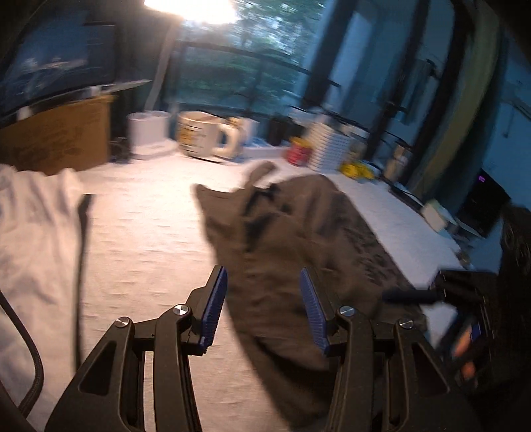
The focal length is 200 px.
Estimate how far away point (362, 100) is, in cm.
61.7
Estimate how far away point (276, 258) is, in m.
0.23
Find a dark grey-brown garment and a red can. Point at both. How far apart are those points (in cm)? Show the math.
Dark grey-brown garment: pixel (298, 239), depth ≈ 23.1 cm
Red can: pixel (298, 153), depth ≈ 48.2 cm
Offset across the image ≈ 19.3 cm
Depth offset = 48.2 − 23.1 = 25.1 cm
Straight-line distance = √(offset across the image² + depth offset²) = √(19.3² + 25.1²) = 31.7 cm
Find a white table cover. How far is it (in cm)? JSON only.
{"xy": [142, 232], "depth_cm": 21.4}
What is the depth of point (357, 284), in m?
0.20
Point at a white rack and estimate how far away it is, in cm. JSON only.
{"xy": [328, 146], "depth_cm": 47.1}
